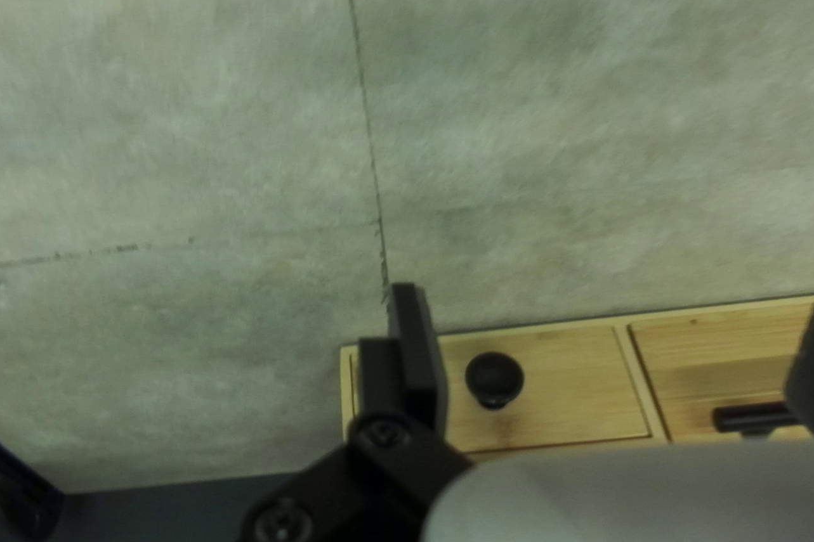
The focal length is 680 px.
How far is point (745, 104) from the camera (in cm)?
28.4
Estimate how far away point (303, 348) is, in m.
0.422
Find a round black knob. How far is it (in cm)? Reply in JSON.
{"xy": [492, 372], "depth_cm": 35.7}
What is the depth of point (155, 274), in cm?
35.8
